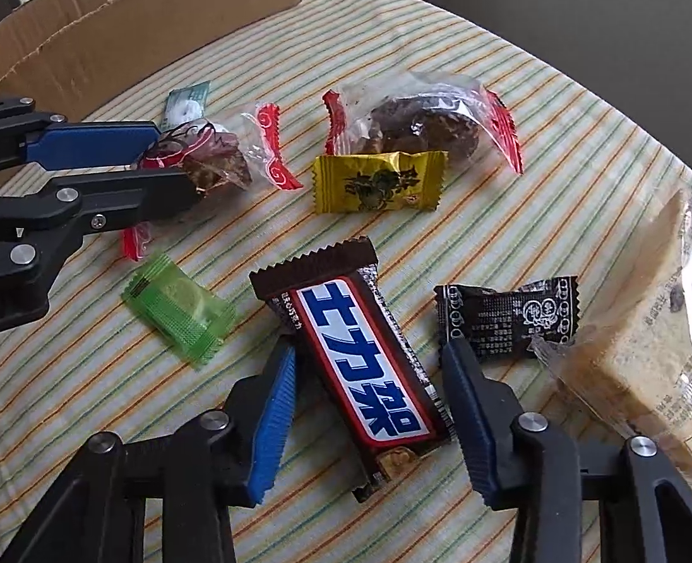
- nearer item, the green candy at x=177, y=313 vs the spot at pixel x=614, y=131: green candy at x=177, y=313
- 3D distance between the black candy at x=506, y=316 and the spot at pixel x=150, y=231 (centimeters): 14
- the black candy at x=506, y=316 z-depth (centimeters): 12
- 3D dist the spot at pixel x=614, y=131 to the yellow candy at x=379, y=180 (centimeters): 14
- the green candy at x=177, y=313 → the spot at pixel x=368, y=296 length (centimeters): 7
- the yellow candy at x=379, y=180 camera depth (centimeters): 14
- the spot at pixel x=368, y=296 depth value (centimeters): 12
